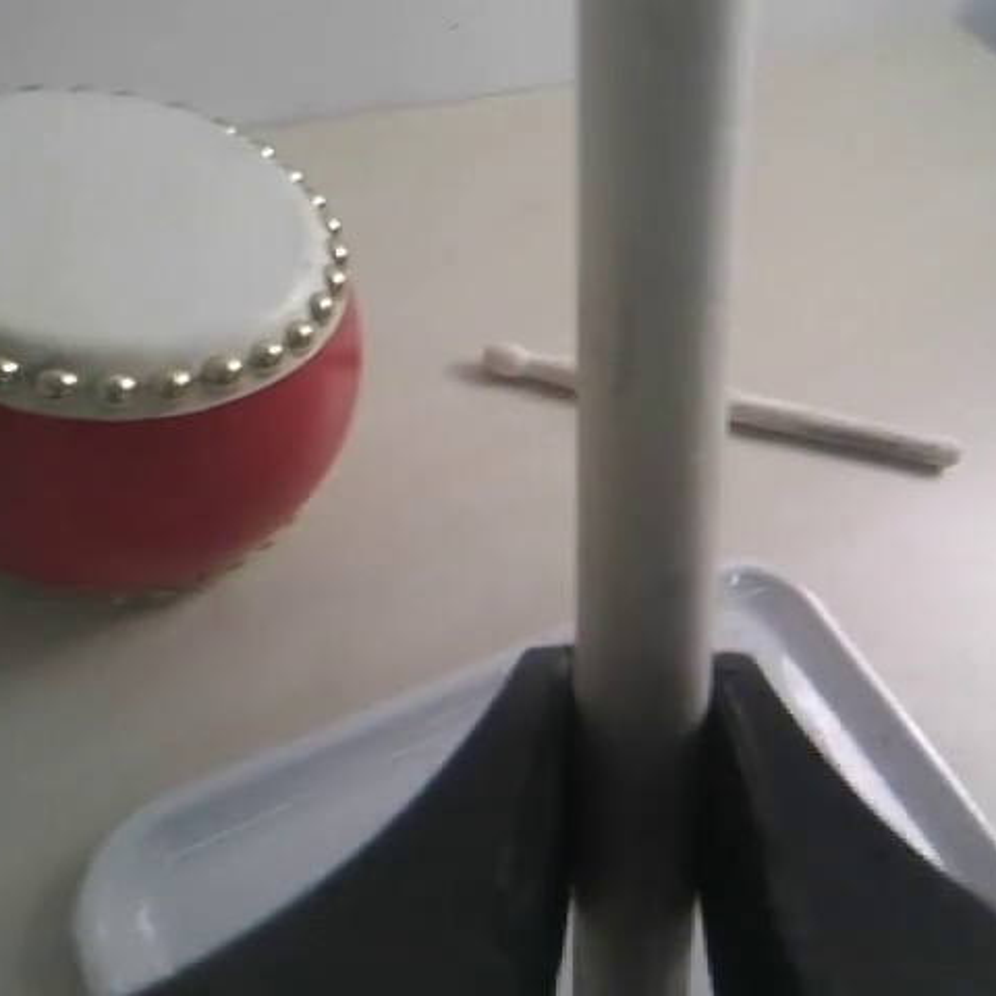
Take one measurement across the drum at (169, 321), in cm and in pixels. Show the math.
True span: about 14.3 cm
Edges: (169, 106), (169, 590)
Span in the image = 590 - 106 = 484 px
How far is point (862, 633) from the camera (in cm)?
41.1
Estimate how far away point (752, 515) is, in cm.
43.3
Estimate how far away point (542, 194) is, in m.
0.530
